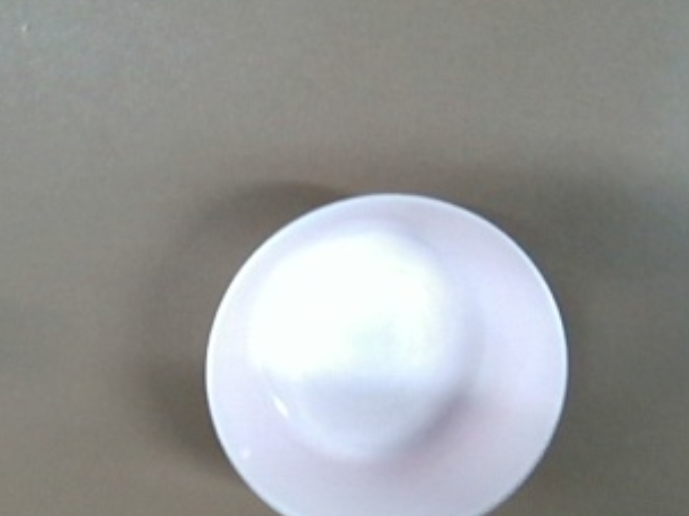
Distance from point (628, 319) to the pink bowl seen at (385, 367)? Estimated: 9.6 cm.
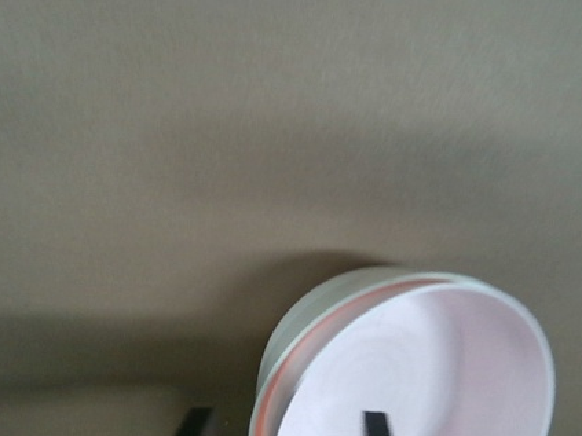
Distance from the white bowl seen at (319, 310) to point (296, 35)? Estimated: 9.5 cm.
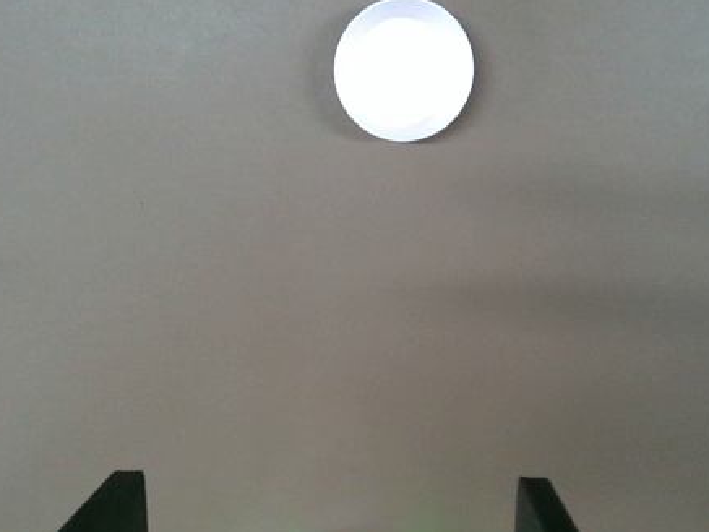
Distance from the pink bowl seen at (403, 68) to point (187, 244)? Estimated: 27.2 cm.
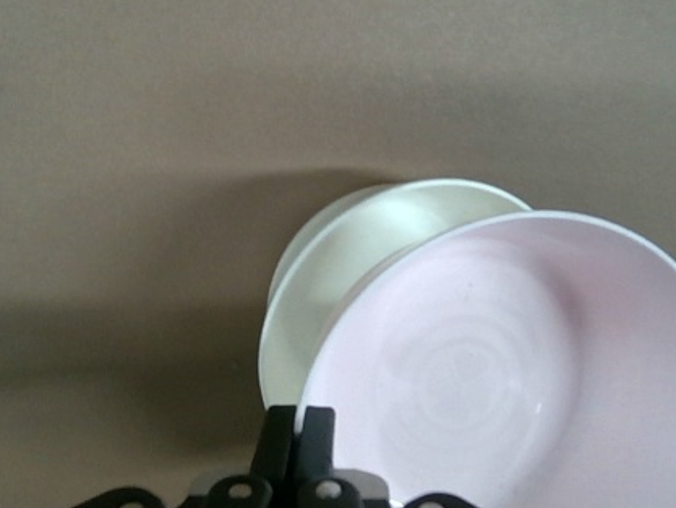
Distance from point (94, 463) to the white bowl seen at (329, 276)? Estimated: 11.3 cm.
